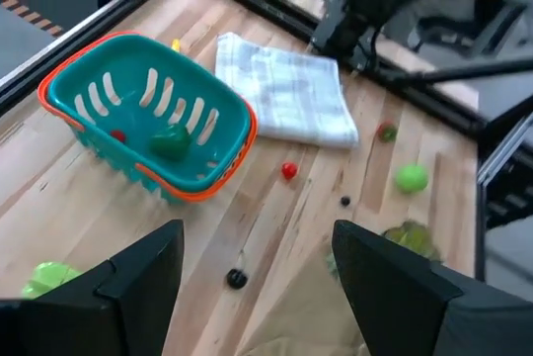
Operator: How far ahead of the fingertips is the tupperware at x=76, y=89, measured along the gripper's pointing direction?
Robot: around 31.5 cm
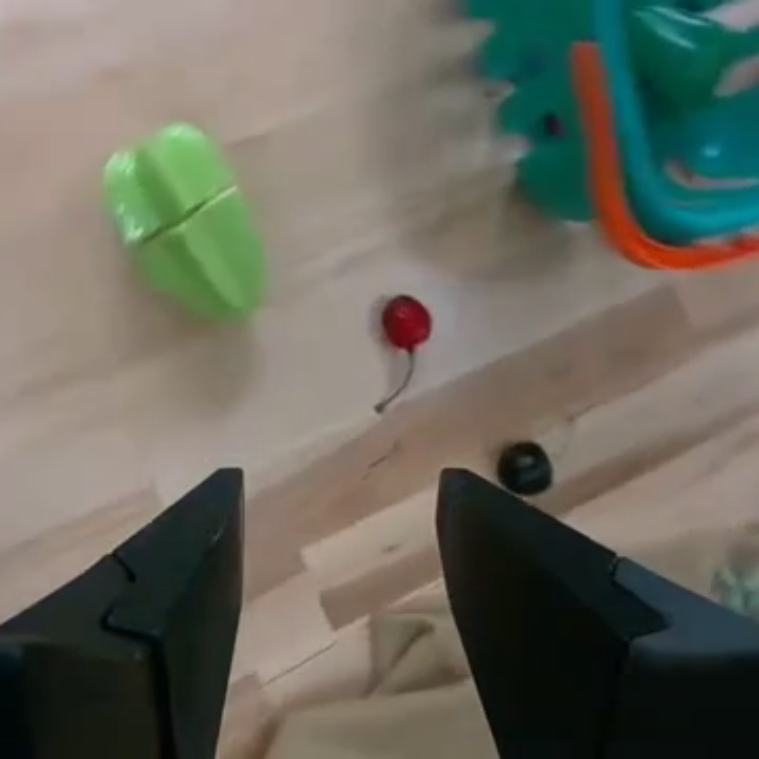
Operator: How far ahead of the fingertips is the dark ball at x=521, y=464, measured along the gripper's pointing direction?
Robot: around 19.2 cm
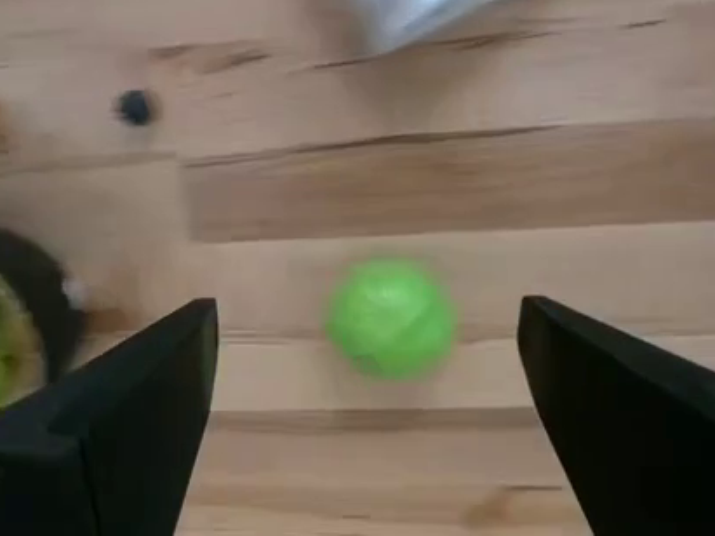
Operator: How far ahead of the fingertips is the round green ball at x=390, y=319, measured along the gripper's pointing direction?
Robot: around 10.0 cm
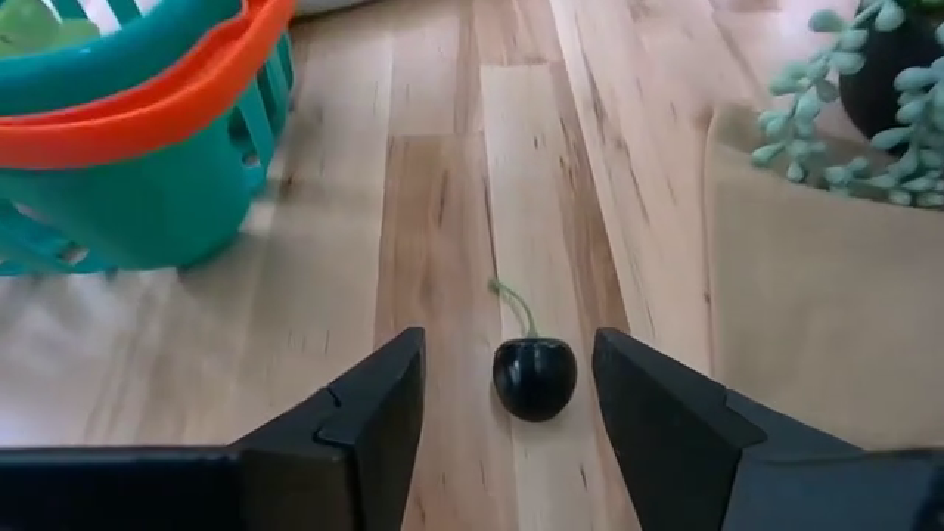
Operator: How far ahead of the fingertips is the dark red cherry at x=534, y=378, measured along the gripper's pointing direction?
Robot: around 2.2 cm
